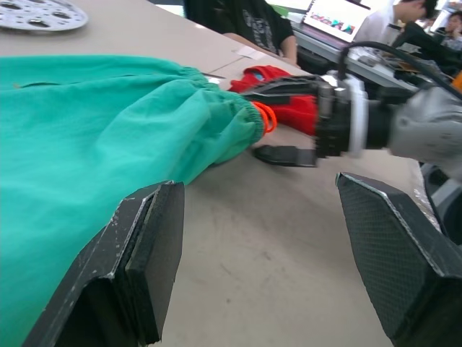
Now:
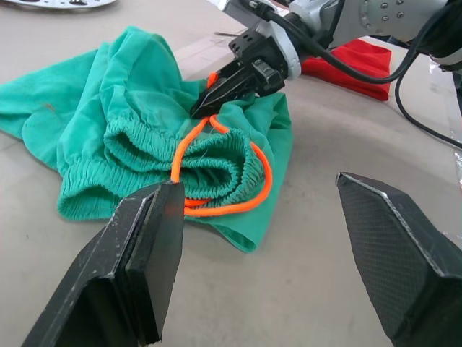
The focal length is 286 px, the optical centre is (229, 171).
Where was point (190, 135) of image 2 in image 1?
hidden
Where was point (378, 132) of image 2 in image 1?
hidden
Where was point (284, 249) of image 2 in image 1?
[246, 312]
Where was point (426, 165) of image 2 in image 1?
hidden
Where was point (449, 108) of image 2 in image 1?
hidden
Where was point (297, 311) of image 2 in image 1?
out of view
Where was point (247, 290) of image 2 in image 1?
out of view
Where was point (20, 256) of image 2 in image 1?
out of view
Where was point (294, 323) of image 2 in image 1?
out of view
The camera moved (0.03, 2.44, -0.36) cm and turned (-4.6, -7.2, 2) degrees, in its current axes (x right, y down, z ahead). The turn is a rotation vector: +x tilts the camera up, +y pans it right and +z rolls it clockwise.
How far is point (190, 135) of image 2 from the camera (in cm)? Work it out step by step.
Same point in image 1: hidden, so can't triangulate
Depth ≈ 21.0 cm
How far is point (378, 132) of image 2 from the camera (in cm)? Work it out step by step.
Same point in image 1: hidden, so can't triangulate
Depth ≈ 35.1 cm
